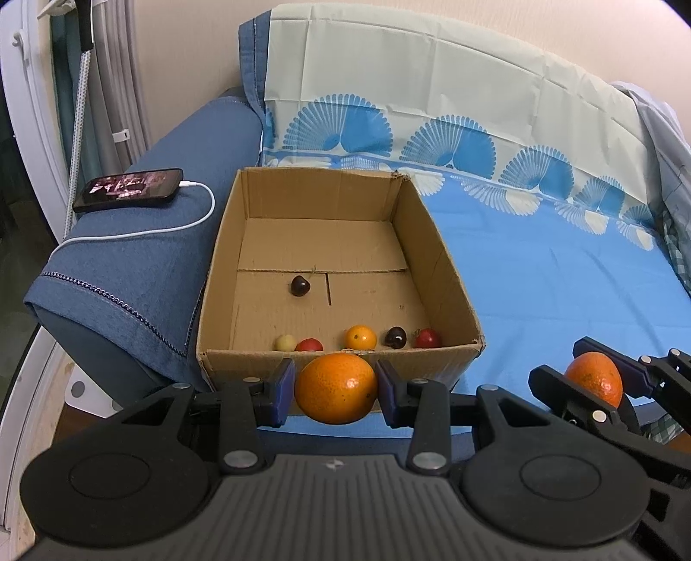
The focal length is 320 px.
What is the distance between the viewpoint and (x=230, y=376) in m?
0.278

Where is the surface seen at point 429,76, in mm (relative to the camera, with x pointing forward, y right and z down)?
(621, 220, -505)

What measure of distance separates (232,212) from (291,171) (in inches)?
4.75

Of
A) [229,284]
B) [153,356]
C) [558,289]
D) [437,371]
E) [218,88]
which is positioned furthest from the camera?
[218,88]

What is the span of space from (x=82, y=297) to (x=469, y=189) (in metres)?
0.802

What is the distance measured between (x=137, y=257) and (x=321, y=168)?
0.311 metres

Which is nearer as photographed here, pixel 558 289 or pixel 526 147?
pixel 558 289

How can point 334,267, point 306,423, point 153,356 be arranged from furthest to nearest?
point 334,267 > point 306,423 > point 153,356

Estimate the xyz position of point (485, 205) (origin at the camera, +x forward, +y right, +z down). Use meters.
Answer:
(0.696, 0.356, -0.199)

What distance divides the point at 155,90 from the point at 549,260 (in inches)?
48.07

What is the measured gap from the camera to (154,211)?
0.342 metres

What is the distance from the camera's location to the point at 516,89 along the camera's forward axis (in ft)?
2.021

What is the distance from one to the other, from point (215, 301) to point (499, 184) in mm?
787

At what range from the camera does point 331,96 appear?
65.6 cm

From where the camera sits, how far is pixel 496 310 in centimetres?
48.7

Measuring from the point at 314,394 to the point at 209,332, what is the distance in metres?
0.201

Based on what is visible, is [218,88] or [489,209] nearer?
[489,209]

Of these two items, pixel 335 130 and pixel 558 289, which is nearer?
pixel 558 289

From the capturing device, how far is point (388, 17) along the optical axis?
21.22 inches

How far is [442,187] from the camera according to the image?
2.370ft

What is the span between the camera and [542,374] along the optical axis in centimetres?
12.9

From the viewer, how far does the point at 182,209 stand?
0.361m

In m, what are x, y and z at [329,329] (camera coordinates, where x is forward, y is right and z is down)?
(0.410, -0.010, 0.053)
